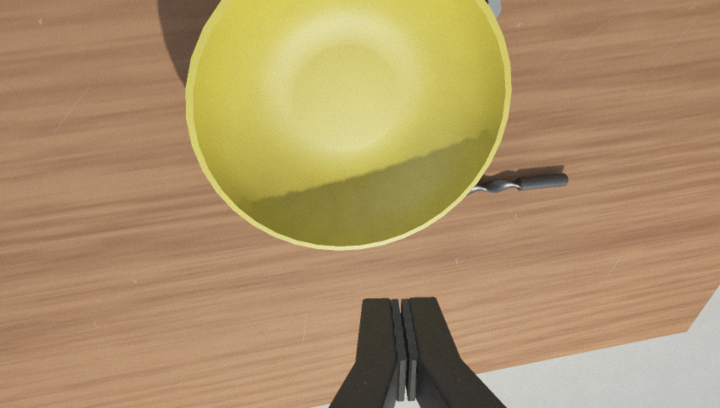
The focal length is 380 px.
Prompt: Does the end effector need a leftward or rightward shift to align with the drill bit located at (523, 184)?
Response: Right

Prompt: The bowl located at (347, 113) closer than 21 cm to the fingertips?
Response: Yes

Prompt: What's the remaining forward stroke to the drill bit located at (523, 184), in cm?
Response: 15.7 cm

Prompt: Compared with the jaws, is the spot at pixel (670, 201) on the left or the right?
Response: Right

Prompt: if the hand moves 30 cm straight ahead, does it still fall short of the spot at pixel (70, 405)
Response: No

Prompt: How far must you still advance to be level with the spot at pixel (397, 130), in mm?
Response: 143 mm

